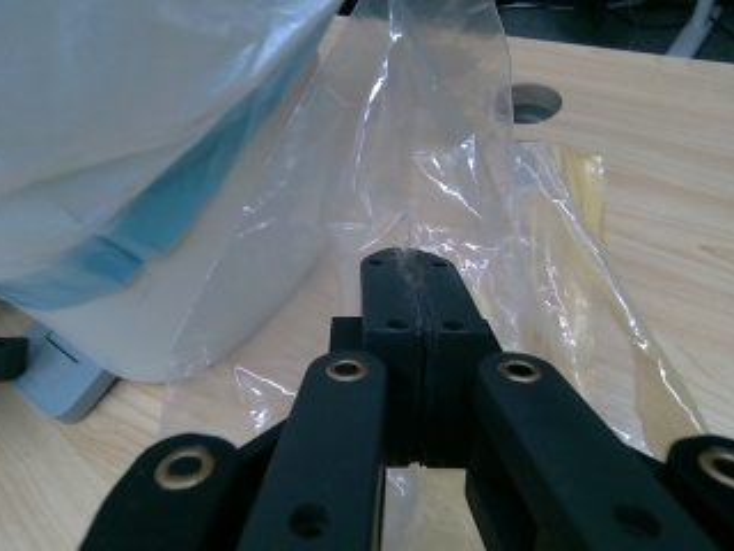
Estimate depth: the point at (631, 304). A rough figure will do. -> about 0.23 m
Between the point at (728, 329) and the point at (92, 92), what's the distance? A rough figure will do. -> about 0.26 m
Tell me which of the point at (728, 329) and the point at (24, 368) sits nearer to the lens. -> the point at (728, 329)
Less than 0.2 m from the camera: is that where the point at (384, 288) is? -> yes
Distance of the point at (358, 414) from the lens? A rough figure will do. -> about 0.06 m
